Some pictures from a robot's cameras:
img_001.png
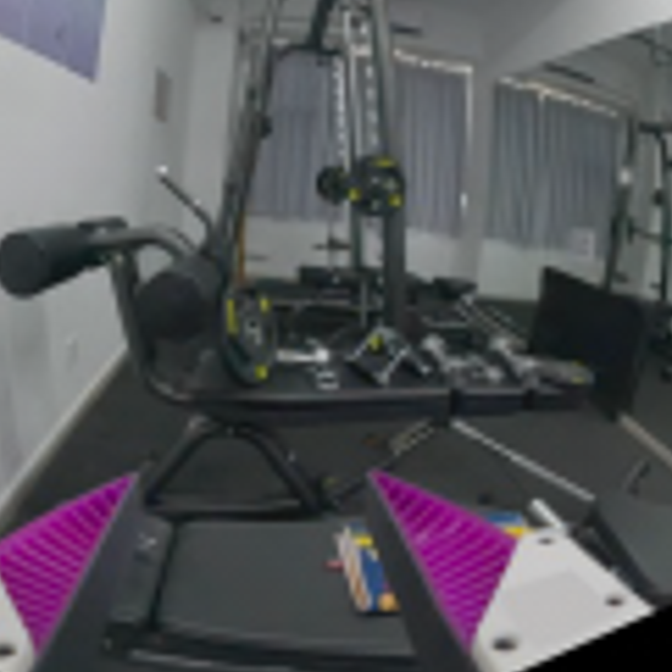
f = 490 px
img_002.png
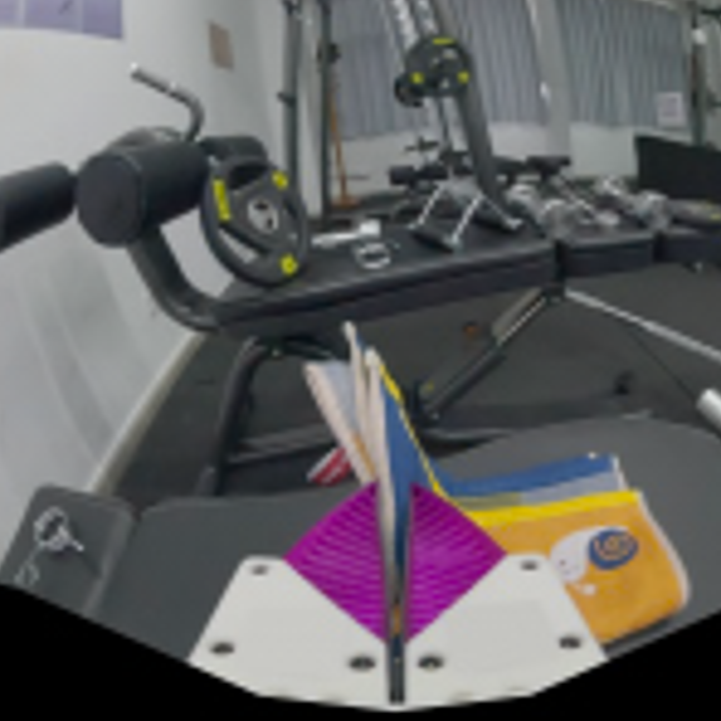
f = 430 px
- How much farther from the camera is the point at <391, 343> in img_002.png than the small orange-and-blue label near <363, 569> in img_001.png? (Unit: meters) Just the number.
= 1.02
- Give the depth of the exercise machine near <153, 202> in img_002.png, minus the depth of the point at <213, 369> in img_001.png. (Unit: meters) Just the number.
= -0.75
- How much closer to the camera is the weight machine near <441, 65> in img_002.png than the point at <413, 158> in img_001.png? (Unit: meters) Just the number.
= 3.29
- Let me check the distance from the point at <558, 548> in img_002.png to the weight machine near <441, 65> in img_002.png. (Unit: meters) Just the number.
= 1.98
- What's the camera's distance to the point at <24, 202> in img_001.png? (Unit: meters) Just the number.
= 1.24
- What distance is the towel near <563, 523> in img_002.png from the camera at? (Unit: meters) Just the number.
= 0.31
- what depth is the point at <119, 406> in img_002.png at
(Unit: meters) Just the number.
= 1.33
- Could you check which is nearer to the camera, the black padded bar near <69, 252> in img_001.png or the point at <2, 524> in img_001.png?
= black padded bar near <69, 252> in img_001.png
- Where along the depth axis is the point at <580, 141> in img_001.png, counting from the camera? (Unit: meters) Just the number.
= 5.03
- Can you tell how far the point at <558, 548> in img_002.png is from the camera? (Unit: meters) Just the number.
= 0.29
